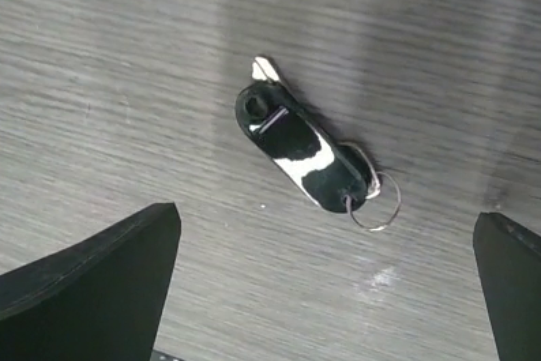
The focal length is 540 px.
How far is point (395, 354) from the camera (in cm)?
20.1
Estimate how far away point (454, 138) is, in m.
0.15
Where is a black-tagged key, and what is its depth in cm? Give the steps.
Pixel: (333, 173)
Edge pixels: (246, 87), (363, 203)
Size in pixels = √((363 - 246)² + (203 - 87)²) = 165 px
Actual size ≈ 4.9 cm
Distance = focal length × actual size / size in pixels = 540 × 4.9 / 165 = 16.0 cm
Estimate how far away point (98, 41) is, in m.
0.16
